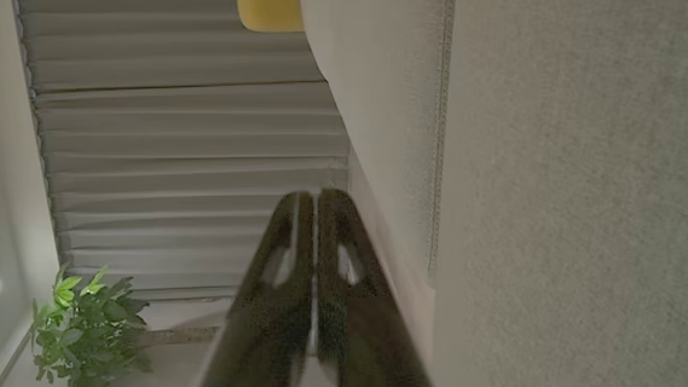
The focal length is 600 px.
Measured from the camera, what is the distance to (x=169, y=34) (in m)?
3.582

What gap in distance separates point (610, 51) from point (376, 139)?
573 millimetres

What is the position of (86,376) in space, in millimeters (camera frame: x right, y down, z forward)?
(-1475, 1048, 3372)

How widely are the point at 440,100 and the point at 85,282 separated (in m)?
3.566

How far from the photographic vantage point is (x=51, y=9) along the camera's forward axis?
11.336 ft

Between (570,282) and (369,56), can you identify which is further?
(369,56)

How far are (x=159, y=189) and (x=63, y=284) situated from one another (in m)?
0.853

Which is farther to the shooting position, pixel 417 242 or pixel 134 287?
pixel 134 287

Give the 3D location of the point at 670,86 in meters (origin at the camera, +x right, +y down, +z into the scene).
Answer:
(0.093, -0.031, 0.172)

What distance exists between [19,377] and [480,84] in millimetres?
4080

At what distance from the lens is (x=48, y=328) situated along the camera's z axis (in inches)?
133.99

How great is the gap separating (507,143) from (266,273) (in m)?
0.220

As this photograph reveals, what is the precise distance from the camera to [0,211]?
12.279ft

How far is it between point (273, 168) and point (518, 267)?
3781 mm

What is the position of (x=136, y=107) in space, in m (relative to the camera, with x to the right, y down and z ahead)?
(-1.342, -0.558, 3.743)

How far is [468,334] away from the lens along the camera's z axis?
0.348 m

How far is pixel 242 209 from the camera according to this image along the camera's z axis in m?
4.107

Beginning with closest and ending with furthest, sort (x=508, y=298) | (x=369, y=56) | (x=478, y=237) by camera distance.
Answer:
1. (x=508, y=298)
2. (x=478, y=237)
3. (x=369, y=56)

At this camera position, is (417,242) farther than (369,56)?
No

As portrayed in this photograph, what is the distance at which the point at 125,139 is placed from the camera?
12.545 feet

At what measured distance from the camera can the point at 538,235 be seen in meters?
0.254

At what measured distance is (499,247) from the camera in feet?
0.971

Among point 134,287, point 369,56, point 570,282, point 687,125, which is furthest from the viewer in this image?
point 134,287
